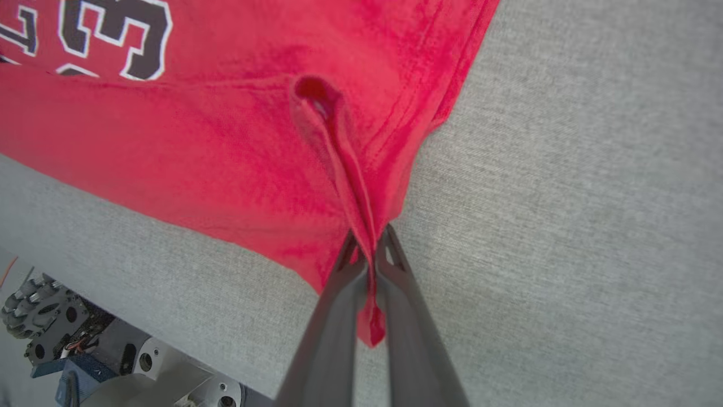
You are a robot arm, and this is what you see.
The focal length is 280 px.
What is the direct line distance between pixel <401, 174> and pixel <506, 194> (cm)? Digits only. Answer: 4.7
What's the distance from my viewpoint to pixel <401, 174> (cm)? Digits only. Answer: 11.6
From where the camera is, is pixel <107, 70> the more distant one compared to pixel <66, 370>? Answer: No
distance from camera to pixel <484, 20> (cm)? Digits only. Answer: 11.5
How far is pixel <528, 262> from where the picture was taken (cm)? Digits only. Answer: 11.9
